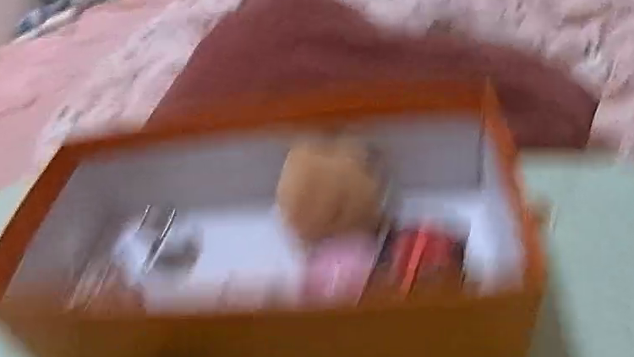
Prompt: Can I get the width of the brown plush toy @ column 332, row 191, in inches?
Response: 2.2 in

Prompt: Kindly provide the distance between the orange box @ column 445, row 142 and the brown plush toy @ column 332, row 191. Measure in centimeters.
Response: 6.5 cm

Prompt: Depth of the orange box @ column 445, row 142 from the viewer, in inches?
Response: 10.5 in

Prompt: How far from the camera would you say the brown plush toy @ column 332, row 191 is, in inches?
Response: 10.2 in

